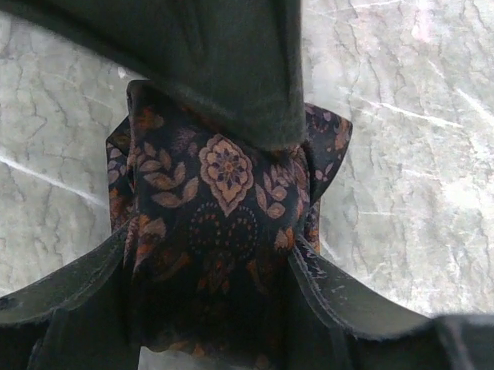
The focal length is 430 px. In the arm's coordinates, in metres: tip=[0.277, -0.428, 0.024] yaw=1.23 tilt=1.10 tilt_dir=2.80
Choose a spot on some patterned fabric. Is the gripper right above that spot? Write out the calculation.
Patterned fabric: at (214, 199)
Spot straight below the gripper: (215, 228)
Gap right in the picture ≈ 0.001 m
Gap up in the picture ≈ 0.003 m
Picture right, in the arm's axes = (cos(yaw), sin(yaw)) = (cos(1.23), sin(1.23)) = (0.334, 0.942)
Picture up, in the arm's axes = (-sin(yaw), cos(yaw)) = (-0.942, 0.334)
Move = gap right × picture right + gap up × picture up = 0.001 × (0.334, 0.942) + 0.003 × (-0.942, 0.334) = (-0.002, 0.002) m
Target = tip + move = (0.277, -0.428) + (-0.002, 0.002) = (0.275, -0.426) m
Distance to move = √((-0.002)² + 0.002²) = 0.003 m
Lined up (within 0.02 m)? 0.003 < 0.02, so yes
